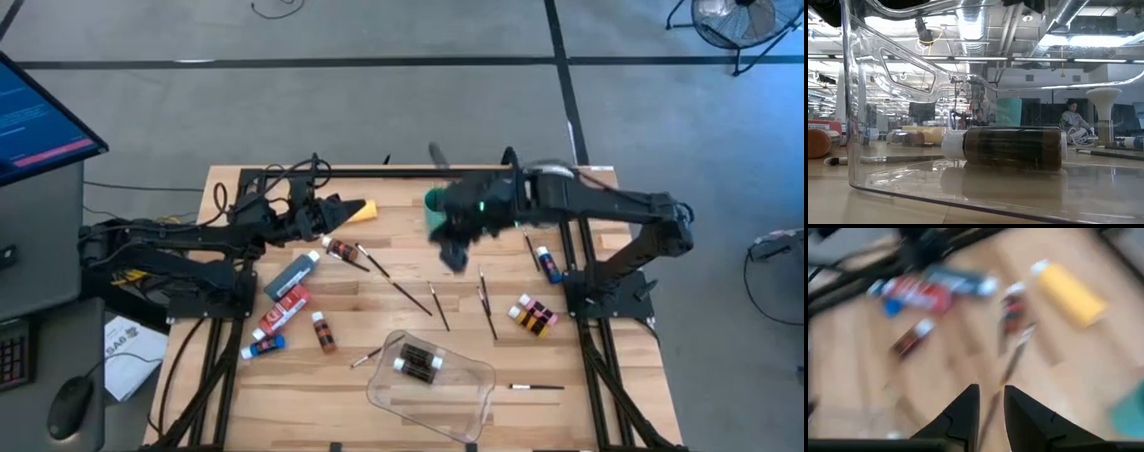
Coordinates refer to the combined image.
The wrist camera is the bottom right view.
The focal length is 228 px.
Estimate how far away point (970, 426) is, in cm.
6.7
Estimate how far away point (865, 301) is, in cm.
58.0
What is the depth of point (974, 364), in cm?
44.6
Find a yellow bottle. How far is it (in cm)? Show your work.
Pixel: (1068, 292)
Edge pixels: (1032, 265), (1099, 319)
Apparent size = √((1099 - 1032)² + (319 - 265)²) = 86 px
Real size ≈ 16.8 cm
Depth = focal length · real size / apparent size = 228 · 16.8 / 86 = 44.5 cm
